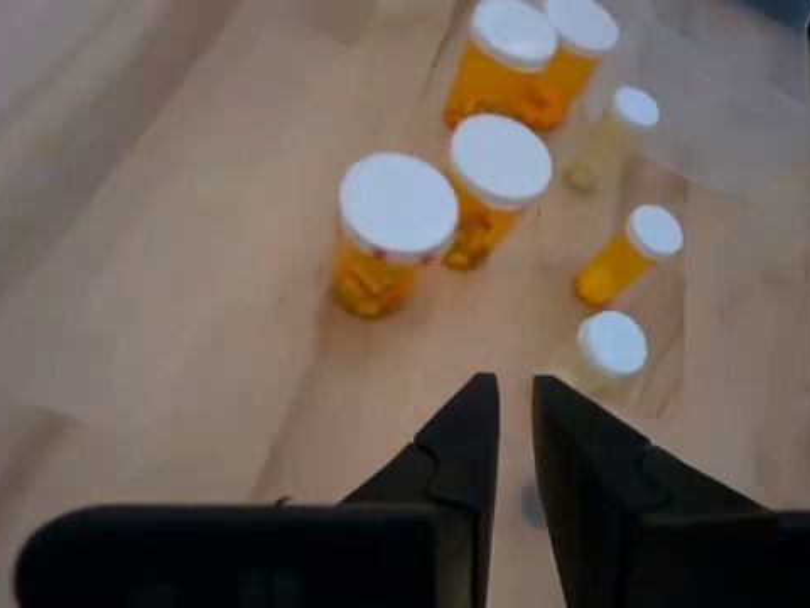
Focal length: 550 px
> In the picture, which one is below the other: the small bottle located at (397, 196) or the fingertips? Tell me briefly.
The fingertips appear below the small bottle located at (397, 196) in the picture.
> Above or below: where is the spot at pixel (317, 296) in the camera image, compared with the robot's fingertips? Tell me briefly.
In the camera image, the spot at pixel (317, 296) is above the robot's fingertips.
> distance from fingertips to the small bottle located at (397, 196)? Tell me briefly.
About 12.0 centimeters.
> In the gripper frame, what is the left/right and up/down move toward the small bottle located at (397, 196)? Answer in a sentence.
Move the gripper 3.8 centimeters to the left and 2.5 centimeters up.
